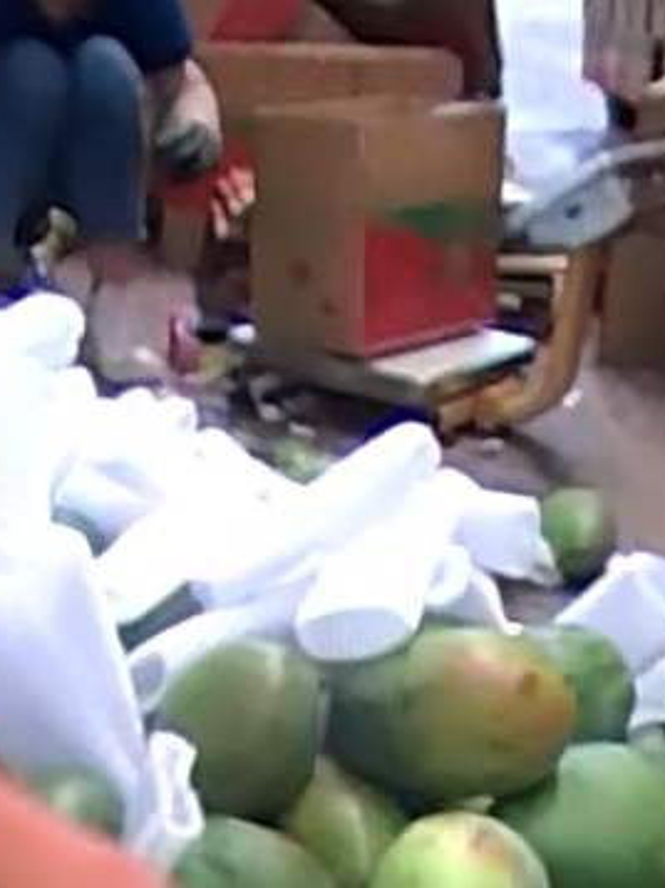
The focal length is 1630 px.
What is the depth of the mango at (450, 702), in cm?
99.5
